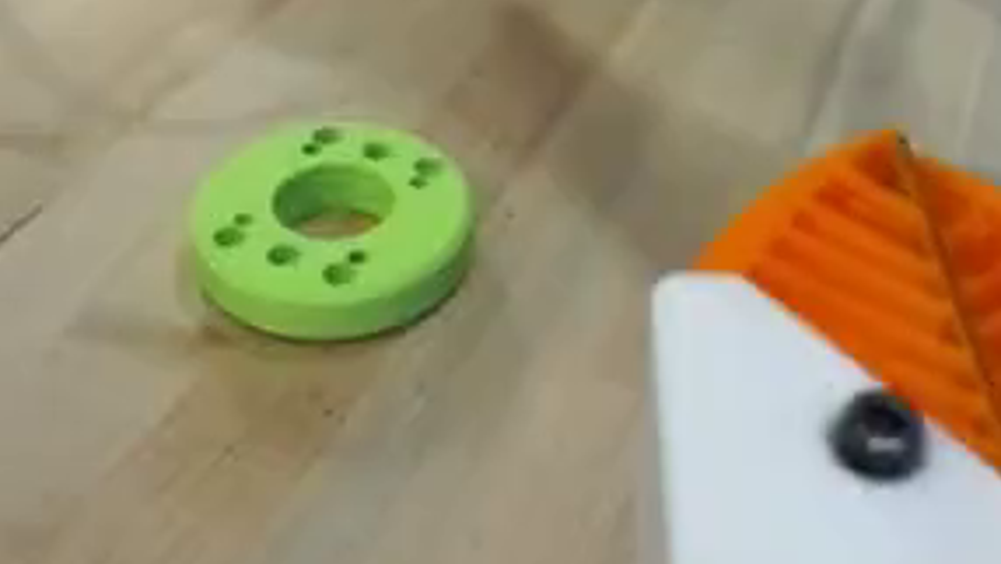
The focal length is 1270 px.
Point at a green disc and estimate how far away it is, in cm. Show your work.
Location: (334, 218)
Edges: (190, 231), (474, 231)
Apparent size = 474 − 190 = 284 px
Actual size ≈ 8.6 cm
Distance = focal length × actual size ÷ apparent size = 1270 × 8.6 ÷ 284 = 38.5 cm
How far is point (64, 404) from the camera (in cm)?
35.8
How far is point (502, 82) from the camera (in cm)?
50.0
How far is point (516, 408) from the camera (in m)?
0.367
